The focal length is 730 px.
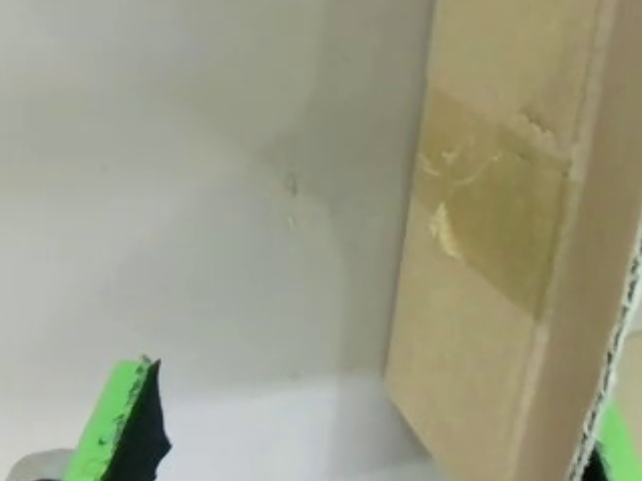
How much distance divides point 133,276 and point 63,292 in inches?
1.11

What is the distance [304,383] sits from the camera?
32.9cm

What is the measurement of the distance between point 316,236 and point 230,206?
0.040 metres

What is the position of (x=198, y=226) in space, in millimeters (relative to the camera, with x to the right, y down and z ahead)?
(-47, -5, 277)

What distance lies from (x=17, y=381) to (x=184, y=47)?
15.0 cm

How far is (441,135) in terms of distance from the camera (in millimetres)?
272

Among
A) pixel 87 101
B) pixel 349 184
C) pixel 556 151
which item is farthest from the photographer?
pixel 349 184

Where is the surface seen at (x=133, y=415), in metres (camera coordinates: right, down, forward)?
(-0.033, 0.031, 0.123)

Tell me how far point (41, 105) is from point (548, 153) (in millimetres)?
167

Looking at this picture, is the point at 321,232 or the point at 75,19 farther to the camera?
the point at 321,232

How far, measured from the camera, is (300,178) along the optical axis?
0.283m

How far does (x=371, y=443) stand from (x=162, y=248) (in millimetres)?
158

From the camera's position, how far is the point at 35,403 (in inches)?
11.19

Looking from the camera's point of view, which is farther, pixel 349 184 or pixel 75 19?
pixel 349 184

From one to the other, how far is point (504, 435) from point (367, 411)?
4.66 inches

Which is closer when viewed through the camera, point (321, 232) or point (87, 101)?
point (87, 101)

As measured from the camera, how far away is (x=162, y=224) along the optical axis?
27.1 centimetres

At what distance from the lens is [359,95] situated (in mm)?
277

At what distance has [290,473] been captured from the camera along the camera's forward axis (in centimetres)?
35.2

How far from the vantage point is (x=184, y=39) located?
0.802 feet

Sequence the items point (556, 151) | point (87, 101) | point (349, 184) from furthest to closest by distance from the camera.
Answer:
point (349, 184), point (87, 101), point (556, 151)

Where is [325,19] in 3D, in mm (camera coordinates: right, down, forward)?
(2, -81, 259)

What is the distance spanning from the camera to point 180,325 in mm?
293
